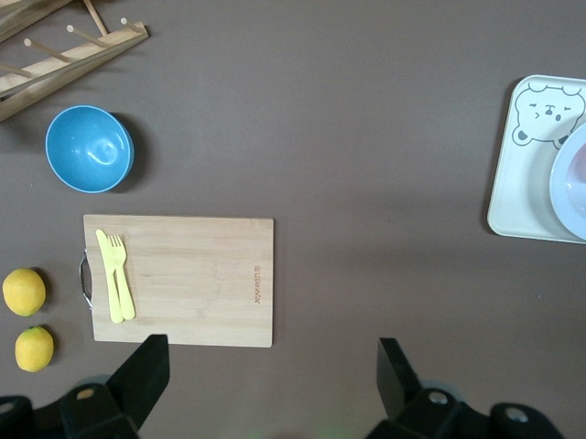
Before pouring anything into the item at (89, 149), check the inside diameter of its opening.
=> approximately 4.8 inches
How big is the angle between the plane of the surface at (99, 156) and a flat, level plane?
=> approximately 8°
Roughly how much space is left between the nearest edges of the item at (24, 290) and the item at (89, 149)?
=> approximately 7.0 inches
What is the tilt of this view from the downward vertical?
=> approximately 10°
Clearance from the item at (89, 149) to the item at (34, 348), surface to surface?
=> approximately 10.9 inches
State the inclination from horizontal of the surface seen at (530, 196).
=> approximately 1°
